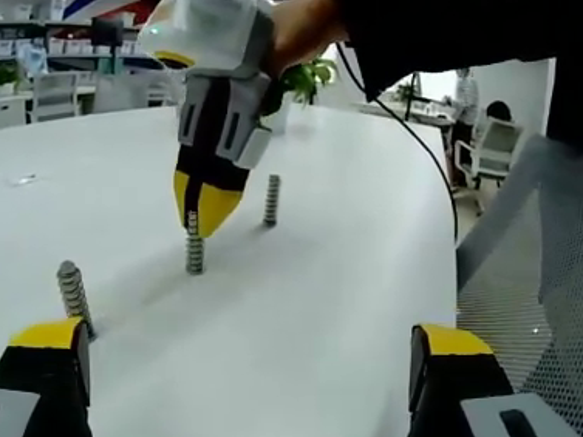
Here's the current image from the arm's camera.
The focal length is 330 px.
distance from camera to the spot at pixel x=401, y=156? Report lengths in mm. 841 millimeters.
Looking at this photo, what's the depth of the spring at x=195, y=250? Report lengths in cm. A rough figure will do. 27 centimeters.
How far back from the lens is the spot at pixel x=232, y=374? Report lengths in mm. 182 millimeters.
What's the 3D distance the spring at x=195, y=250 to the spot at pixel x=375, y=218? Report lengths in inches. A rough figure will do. 10 inches.
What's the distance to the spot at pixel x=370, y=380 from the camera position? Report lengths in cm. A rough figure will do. 19 centimeters.
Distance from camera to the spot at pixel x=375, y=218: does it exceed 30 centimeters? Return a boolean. True
